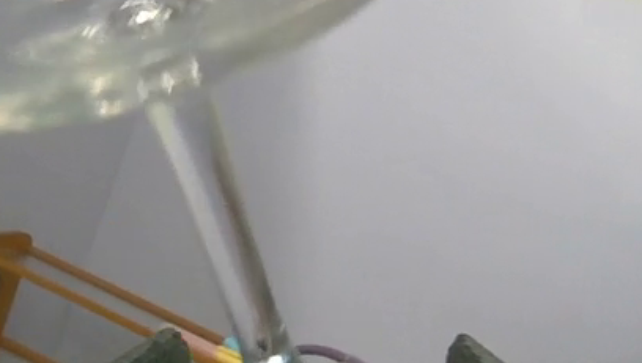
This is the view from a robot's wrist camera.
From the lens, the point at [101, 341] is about 106.4 centimeters away.
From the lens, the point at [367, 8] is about 97.2 centimeters away.
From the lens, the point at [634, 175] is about 82.5 centimeters away.
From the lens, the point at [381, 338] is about 91.0 centimeters away.
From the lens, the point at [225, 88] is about 103.7 centimeters away.
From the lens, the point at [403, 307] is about 90.5 centimeters away.
